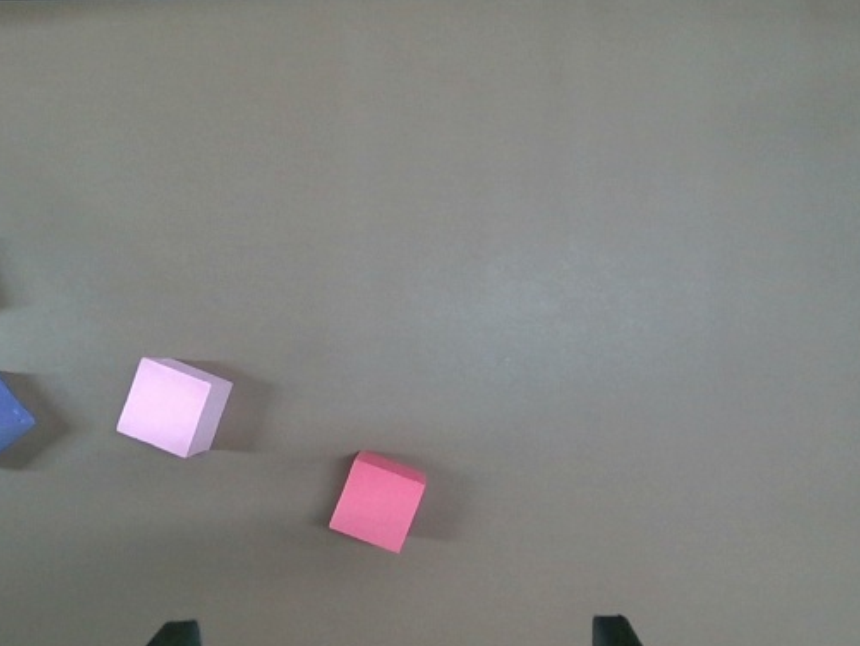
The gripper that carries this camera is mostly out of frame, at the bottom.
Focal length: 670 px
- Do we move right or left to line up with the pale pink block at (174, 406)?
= left
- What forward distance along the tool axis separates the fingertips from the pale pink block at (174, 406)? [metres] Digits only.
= 0.357
